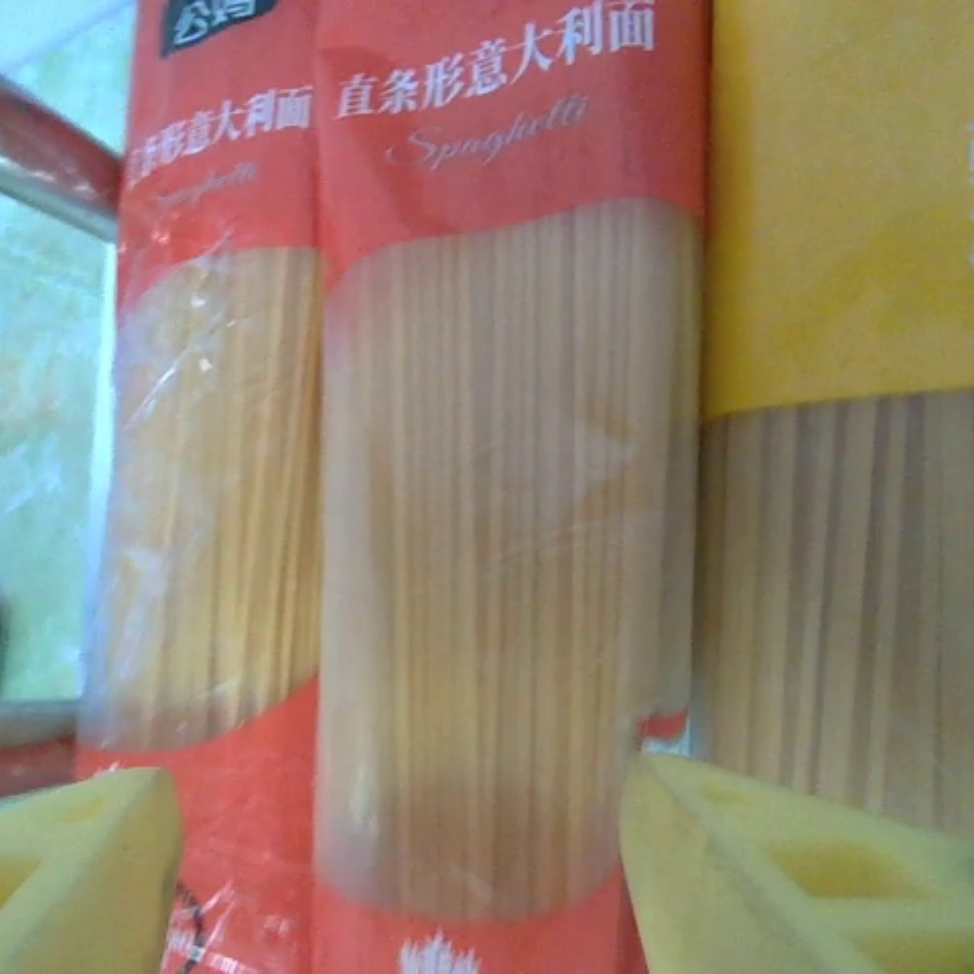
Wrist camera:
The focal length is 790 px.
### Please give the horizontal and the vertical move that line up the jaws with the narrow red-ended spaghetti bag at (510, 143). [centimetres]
Right by 2.1 cm and up by 6.9 cm.

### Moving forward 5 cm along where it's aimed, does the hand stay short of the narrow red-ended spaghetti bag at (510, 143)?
Yes.

